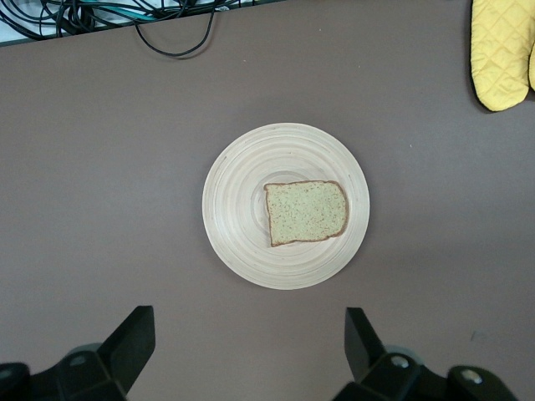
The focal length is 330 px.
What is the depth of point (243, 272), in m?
0.597
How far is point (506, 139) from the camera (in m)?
0.595
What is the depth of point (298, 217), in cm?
58.6
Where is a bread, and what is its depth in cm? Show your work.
Position in the image: (307, 210)
Endpoints: (268, 215), (348, 206)
Span in pixels = √((348 − 268)² + (215 − 206)²) = 81 px
Physical span ≈ 14.3 cm
Depth = focal length × physical span / span in pixels = 330 × 14.3 / 81 = 58.3 cm
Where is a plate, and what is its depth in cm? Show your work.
Position in the image: (276, 152)
Endpoints: (202, 206), (369, 206)
Span in pixels = 369 − 202 = 167 px
Physical span ≈ 29.9 cm
Depth = focal length × physical span / span in pixels = 330 × 29.9 / 167 = 59.1 cm
